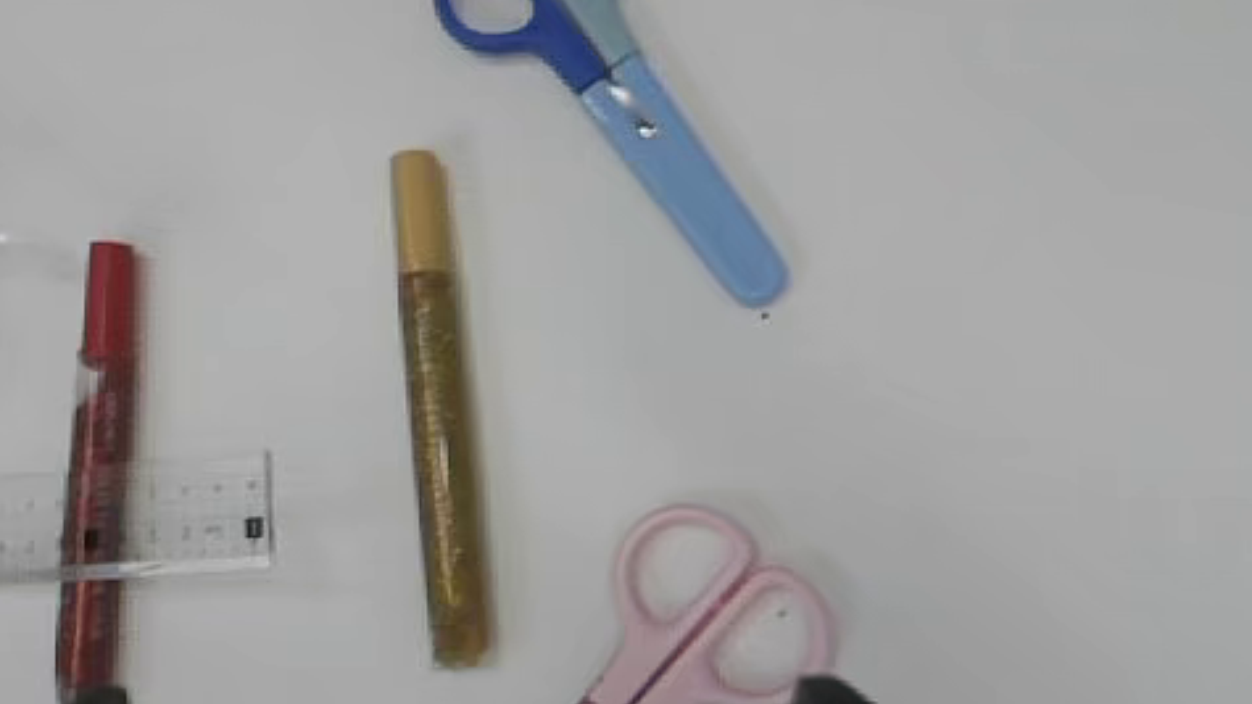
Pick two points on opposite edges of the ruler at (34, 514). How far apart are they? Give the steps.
True size ~ 2.9 cm
Edge pixels: (31, 476), (39, 578)
Apparent size = sqrt((39 - 31)**2 + (578 - 476)**2) = 102 px
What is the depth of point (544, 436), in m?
0.32
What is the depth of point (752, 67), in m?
0.32
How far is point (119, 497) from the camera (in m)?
0.33
